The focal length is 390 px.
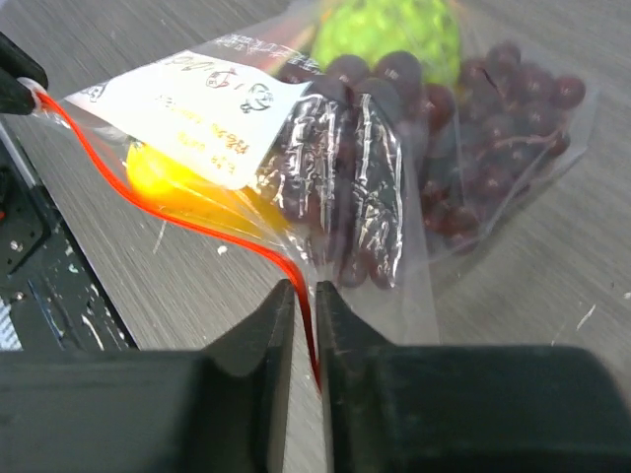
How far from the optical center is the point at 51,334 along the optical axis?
37.3 centimetres

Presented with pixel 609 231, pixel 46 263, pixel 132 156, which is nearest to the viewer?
pixel 132 156

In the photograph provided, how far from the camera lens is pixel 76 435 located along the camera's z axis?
3.0 cm

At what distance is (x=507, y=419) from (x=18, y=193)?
0.52 m

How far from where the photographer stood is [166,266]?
34.1cm

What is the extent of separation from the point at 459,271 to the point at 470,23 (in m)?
0.18

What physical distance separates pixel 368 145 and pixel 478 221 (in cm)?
11.3

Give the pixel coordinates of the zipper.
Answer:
[187, 222]

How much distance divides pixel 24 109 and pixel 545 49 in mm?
318

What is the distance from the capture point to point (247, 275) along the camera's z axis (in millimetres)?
310

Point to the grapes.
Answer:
(473, 148)

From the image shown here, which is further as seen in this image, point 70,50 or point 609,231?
point 70,50

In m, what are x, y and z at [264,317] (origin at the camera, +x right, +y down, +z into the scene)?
(-0.012, 0.020, 0.102)

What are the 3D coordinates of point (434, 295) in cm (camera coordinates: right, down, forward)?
(8.3, 3.6, 25.7)

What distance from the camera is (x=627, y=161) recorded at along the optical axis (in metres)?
0.23

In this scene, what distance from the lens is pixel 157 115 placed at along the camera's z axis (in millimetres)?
168

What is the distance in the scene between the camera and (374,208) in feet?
0.60

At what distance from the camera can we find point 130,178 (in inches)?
6.65

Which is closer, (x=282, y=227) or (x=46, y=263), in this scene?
(x=282, y=227)
